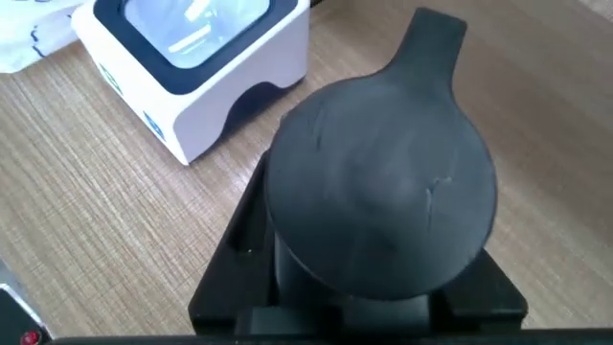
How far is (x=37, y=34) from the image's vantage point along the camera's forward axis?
0.211 meters
